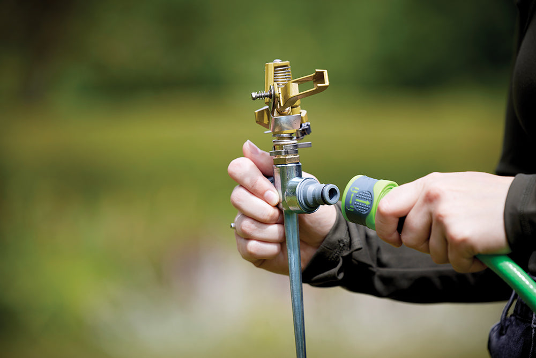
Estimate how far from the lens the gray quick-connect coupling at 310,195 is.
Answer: That's 35.7 in.
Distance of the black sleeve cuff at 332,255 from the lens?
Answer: Looks like 43.0 in.
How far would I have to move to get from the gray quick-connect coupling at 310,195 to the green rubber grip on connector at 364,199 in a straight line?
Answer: My estimate is 2.6 in.
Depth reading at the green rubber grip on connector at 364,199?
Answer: The depth is 34.7 in.
